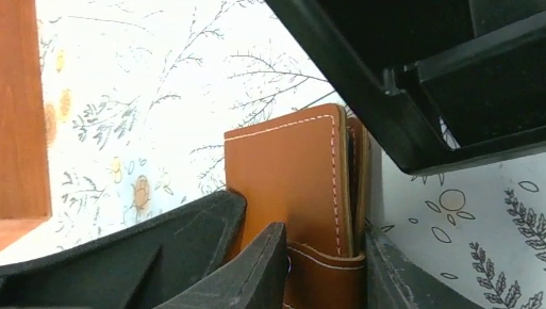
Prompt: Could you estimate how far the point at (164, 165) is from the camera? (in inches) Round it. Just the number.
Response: 10

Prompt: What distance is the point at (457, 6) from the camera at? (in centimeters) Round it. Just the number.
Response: 12

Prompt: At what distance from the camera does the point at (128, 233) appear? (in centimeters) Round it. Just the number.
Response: 17

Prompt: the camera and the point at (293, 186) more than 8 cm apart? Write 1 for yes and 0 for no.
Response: 1

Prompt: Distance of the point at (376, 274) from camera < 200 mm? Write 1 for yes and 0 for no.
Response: 1

